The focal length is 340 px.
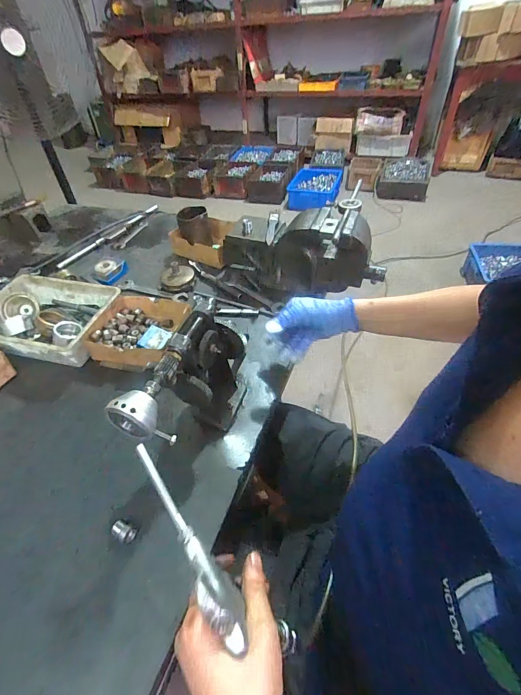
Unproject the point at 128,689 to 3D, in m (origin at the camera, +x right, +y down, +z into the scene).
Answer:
(-0.124, 0.318, 0.336)

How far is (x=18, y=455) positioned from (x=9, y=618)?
0.217 meters

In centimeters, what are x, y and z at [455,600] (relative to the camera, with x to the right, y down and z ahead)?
(10.9, 14.0, 20.4)

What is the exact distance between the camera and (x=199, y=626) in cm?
24.8

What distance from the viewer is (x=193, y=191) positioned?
101.21 inches

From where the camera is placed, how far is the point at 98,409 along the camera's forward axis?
563 millimetres

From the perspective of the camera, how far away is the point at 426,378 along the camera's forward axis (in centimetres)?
129.8

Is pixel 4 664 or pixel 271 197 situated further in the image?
pixel 271 197

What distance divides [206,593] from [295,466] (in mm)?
378

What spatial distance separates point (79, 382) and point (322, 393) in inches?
34.09

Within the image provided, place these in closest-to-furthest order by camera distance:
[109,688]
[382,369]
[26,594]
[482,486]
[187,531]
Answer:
[482,486] < [187,531] < [109,688] < [26,594] < [382,369]

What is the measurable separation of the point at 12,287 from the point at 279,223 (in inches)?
22.79

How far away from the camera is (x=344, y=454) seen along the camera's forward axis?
60.1cm

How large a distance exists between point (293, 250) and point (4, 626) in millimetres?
676

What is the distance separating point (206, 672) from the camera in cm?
24.3

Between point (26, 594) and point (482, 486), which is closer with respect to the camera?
point (482, 486)

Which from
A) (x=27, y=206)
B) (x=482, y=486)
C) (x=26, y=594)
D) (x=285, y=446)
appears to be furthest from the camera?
(x=27, y=206)

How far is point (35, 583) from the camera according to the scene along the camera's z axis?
391 millimetres

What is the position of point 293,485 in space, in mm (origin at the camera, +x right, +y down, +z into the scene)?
(56, 233, 604)

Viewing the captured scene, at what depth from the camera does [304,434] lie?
2.055ft

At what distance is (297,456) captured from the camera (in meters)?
0.615

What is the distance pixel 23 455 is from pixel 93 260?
51.9 cm

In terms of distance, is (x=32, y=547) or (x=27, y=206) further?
(x=27, y=206)
